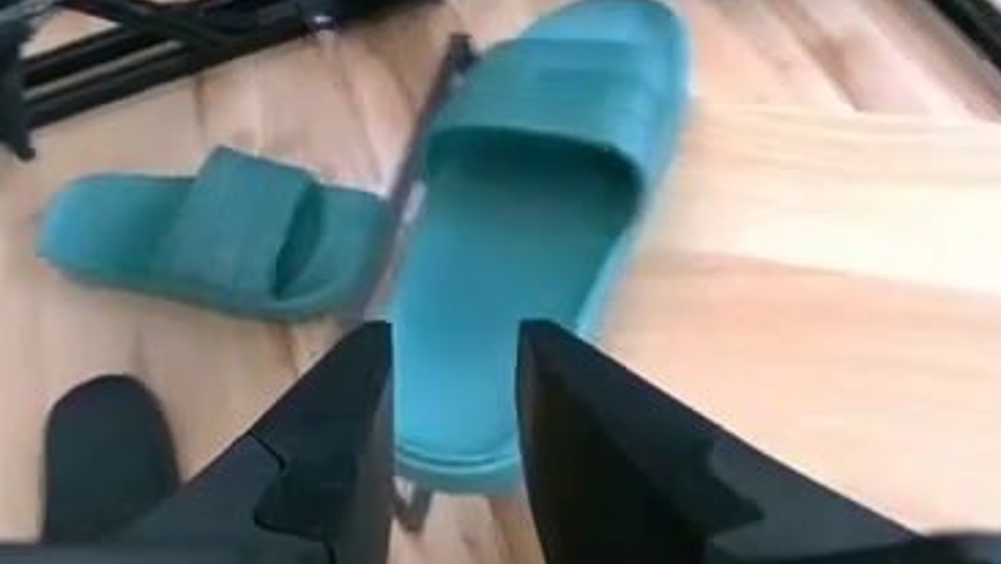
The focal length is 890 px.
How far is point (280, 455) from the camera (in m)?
0.070
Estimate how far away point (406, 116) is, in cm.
68.7
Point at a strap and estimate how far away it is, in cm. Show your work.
Pixel: (233, 220)
Opposite edges: (208, 285), (260, 159)
Size in the image = sqrt((260 - 208)^2 + (285 - 159)^2) = 136 px
Real size: about 8.9 cm
Depth = focal length * real size / size in the image = 890 * 8.9 / 136 = 58.2 cm
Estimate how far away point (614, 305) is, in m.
0.384
